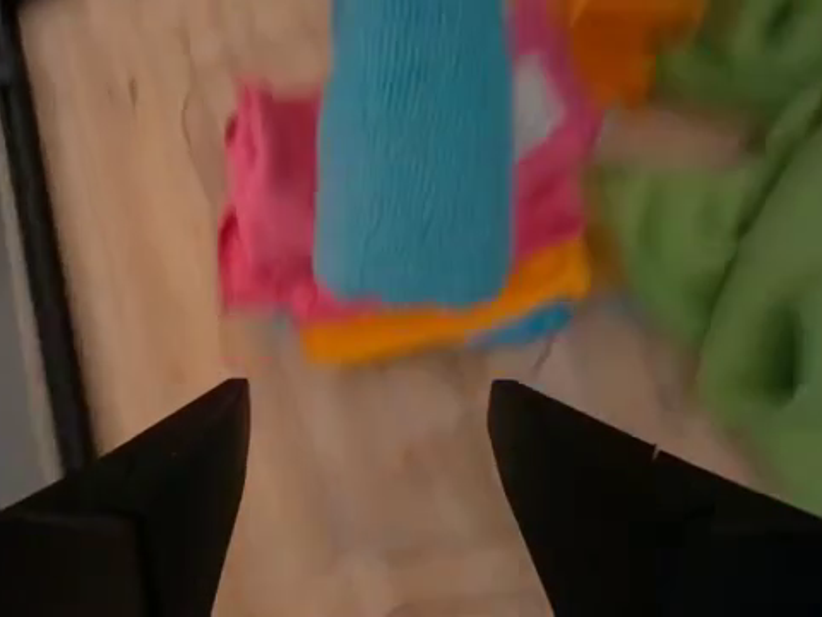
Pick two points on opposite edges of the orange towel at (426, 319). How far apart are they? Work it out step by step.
Real span ≈ 13.7 cm
Endpoints: (308, 357), (587, 268)
Apparent span = sqrt((587 - 308)^2 + (357 - 268)^2) = 293 px
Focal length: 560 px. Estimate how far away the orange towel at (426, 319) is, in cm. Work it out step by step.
Distance from the camera = focal length * real span / apparent span = 560 * 13.7 / 293 = 26.2 cm
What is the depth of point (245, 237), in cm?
24.1
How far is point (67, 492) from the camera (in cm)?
6.3
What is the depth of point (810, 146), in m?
0.244
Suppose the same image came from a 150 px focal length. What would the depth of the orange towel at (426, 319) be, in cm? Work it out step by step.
Distance from the camera = focal length * real span / apparent span = 150 * 13.7 / 293 = 7.0 cm
